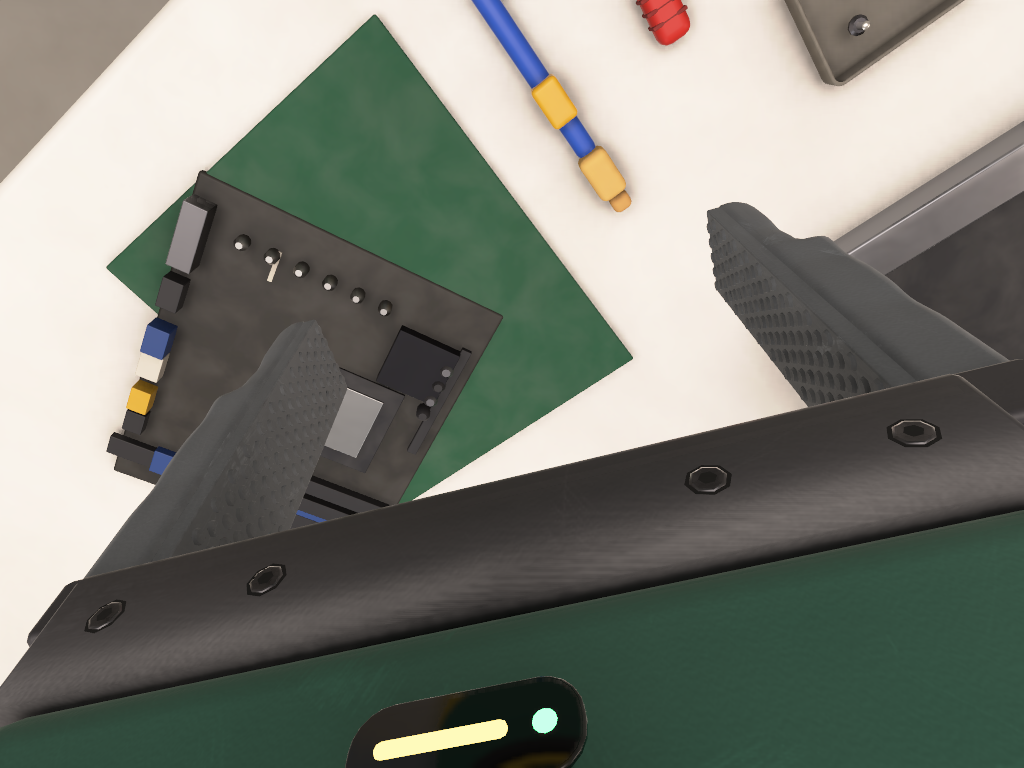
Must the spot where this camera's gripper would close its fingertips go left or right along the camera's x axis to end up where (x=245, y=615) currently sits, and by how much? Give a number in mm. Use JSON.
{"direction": "left", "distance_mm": 30}

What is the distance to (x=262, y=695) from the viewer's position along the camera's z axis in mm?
59

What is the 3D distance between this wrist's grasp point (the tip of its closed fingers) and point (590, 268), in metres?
0.41

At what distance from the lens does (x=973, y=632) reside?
46 mm

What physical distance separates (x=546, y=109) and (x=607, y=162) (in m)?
0.06

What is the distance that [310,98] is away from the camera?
50.4 centimetres

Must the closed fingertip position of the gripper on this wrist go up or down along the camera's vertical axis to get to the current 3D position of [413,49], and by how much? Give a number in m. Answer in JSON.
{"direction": "up", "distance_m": 0.231}

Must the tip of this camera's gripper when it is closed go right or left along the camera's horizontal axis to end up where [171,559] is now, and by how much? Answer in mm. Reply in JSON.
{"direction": "left", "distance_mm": 44}

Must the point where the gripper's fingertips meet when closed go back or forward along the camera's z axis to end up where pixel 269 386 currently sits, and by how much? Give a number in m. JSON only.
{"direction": "back", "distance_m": 0.033}

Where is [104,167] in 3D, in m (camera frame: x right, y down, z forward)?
(-0.333, -0.177, 0.532)

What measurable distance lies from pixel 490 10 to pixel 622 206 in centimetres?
17.5

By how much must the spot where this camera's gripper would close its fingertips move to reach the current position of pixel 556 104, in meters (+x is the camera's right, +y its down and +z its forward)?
(0.033, -0.188, 0.306)

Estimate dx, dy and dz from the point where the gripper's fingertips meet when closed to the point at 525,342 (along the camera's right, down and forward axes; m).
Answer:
(0.012, -0.016, 0.425)

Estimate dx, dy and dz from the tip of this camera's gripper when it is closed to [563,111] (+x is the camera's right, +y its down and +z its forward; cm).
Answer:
(3.8, -18.4, 30.8)

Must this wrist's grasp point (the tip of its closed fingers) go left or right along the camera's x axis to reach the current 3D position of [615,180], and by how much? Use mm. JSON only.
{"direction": "right", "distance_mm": 82}

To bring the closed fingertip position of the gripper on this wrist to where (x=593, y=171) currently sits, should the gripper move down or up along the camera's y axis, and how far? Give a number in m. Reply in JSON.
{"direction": "up", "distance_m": 0.146}

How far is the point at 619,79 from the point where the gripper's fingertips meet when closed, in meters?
0.40

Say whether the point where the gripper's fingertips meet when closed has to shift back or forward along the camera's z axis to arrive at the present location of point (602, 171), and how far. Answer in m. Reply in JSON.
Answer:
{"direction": "forward", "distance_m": 0.331}

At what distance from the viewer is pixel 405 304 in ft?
1.93
